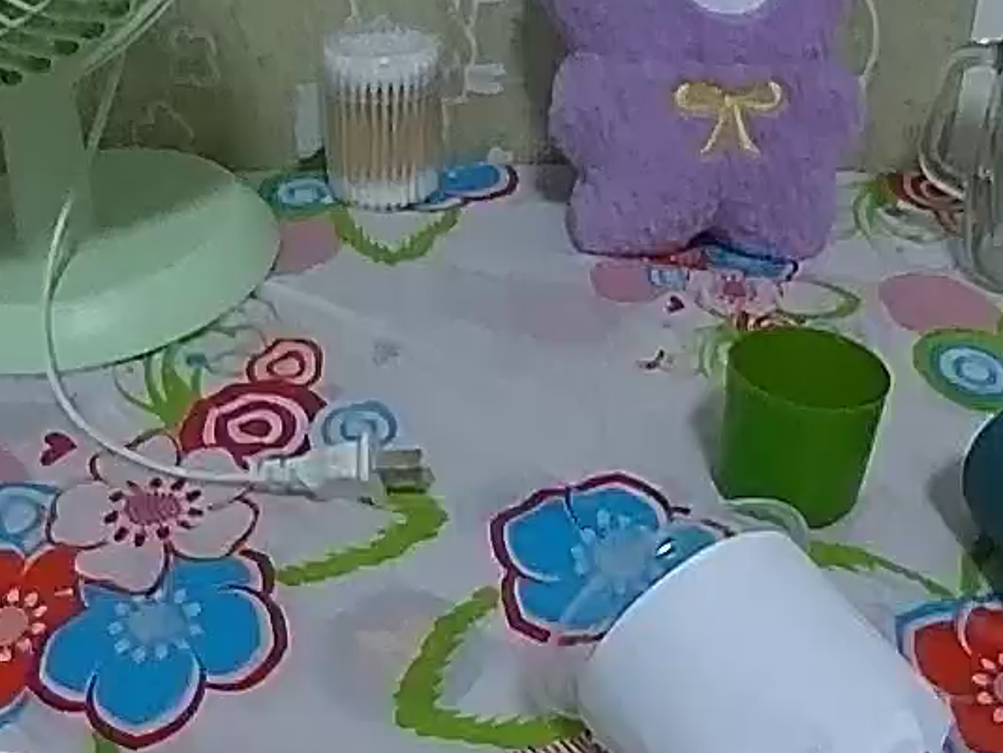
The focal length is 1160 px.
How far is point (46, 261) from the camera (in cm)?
41.3
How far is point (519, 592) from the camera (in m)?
0.336
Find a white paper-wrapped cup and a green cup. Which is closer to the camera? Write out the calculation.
White paper-wrapped cup: pixel (771, 725), depth ~ 22.8 cm
Green cup: pixel (791, 455), depth ~ 34.8 cm
Comparison: 22.8 < 34.8
Closer: white paper-wrapped cup
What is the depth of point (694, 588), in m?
0.248
